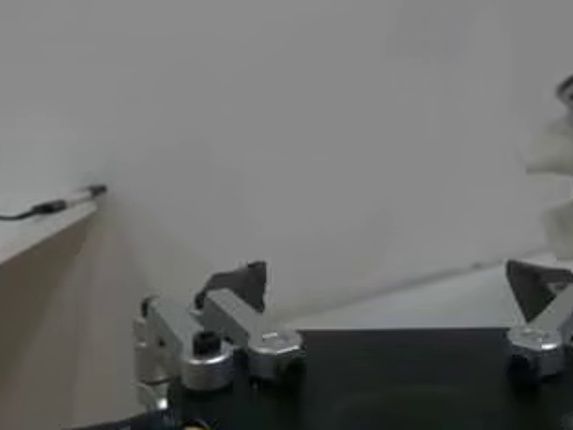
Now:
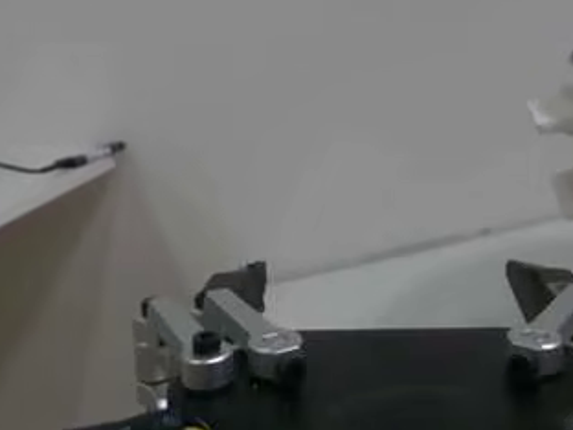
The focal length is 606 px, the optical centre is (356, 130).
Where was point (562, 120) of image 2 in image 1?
[549, 156]
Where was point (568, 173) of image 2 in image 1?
[557, 209]
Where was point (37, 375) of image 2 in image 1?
out of view
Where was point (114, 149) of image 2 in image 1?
[95, 192]
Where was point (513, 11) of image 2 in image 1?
[496, 44]
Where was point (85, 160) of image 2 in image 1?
[64, 205]
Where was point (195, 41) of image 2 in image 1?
[176, 80]
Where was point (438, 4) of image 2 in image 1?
[421, 38]
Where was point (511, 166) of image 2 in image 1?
[500, 199]
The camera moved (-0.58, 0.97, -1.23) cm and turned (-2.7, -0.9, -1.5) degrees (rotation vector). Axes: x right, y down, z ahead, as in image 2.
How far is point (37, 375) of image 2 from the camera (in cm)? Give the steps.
Match in image 1: out of view, so can't triangulate
Estimated depth ≈ 84.9 cm
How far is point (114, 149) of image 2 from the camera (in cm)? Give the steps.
Match in image 1: (95, 192)
Lens distortion: small
Without the rotation = (95, 192) rotated by (2.7, 0.9, 1.5) degrees = (106, 156)
Shift in x = 106 - 114 = -8 px, too small to triangulate
Estimated depth ≈ 76.1 cm
